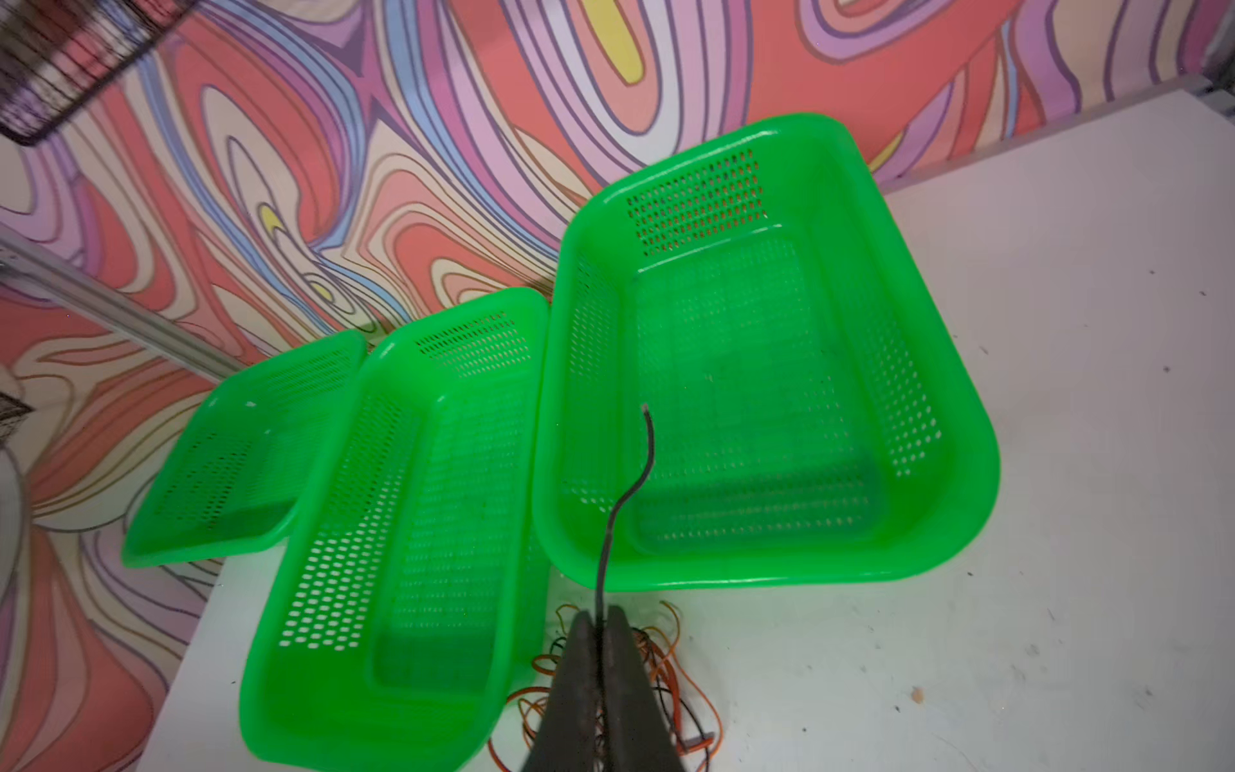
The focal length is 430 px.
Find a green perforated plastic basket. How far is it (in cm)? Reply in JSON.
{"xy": [743, 309], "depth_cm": 42.1}
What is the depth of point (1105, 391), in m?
0.275
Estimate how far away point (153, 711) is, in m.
0.562
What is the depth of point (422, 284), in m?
0.585
